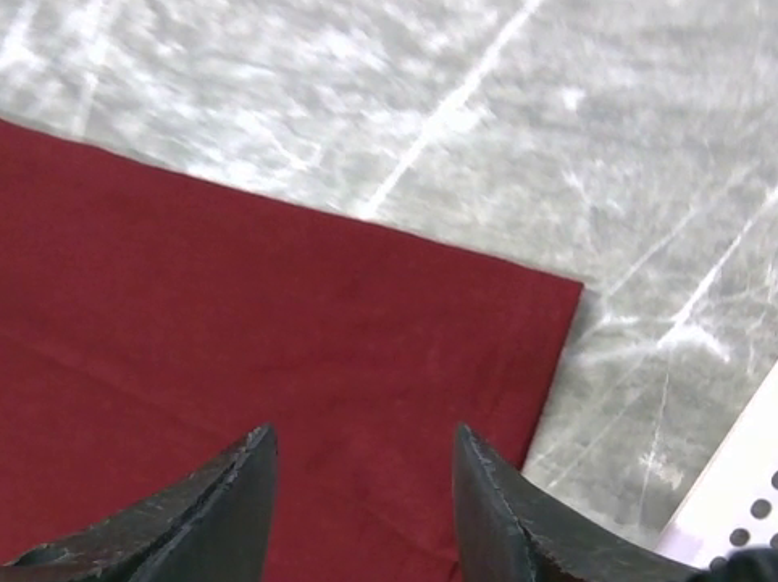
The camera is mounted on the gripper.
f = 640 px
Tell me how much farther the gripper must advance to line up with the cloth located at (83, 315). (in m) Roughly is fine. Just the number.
0.11
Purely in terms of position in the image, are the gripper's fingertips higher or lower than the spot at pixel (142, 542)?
higher
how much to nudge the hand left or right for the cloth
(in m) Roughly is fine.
left 0.13
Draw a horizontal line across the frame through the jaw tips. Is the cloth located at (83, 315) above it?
yes
